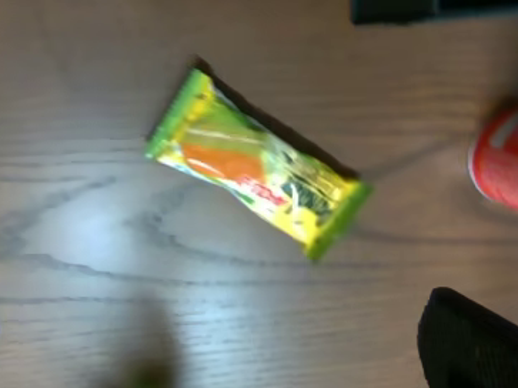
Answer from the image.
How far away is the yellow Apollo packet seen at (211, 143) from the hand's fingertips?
around 0.169 m
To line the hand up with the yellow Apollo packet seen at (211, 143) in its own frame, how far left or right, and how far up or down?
right: 0.005 m, down: 0.041 m
